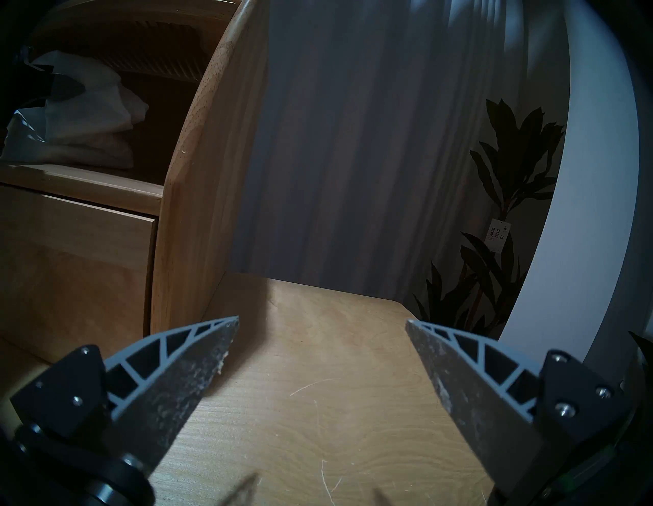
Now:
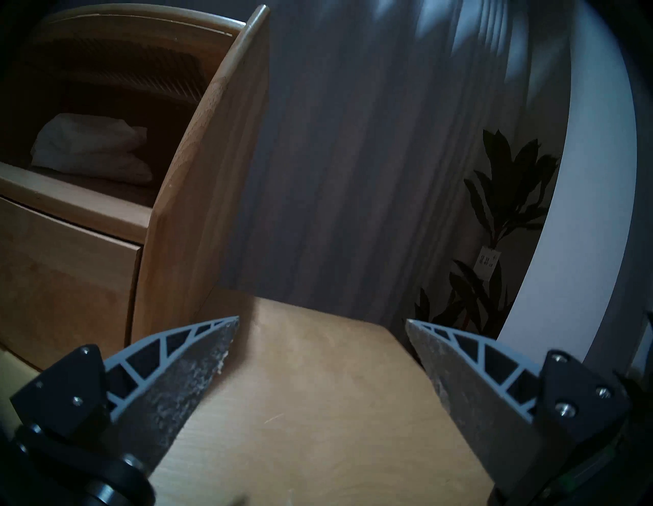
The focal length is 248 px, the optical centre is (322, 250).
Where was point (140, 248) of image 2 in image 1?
[155, 220]
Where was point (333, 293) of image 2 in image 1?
[343, 273]
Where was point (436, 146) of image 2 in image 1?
[440, 118]
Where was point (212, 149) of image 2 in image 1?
[220, 118]
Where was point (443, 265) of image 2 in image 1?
[452, 239]
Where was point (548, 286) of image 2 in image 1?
[561, 251]
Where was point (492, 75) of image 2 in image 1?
[492, 45]
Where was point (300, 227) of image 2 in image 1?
[307, 208]
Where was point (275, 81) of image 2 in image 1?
[271, 61]
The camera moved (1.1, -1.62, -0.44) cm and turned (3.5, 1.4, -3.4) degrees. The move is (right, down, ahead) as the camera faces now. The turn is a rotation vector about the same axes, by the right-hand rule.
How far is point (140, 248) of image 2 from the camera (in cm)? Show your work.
In image 1: (155, 220)
Lens distortion: too large to triangulate
Depth ≈ 15.8 cm
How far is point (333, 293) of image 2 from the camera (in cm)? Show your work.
In image 1: (343, 273)
Lens distortion: small
Without the rotation = (343, 273) rotated by (-3.5, -1.4, 3.4) degrees = (335, 289)
Parallax in y = 289 − 293 = -4 px, too small to triangulate
Depth ≈ 114.5 cm
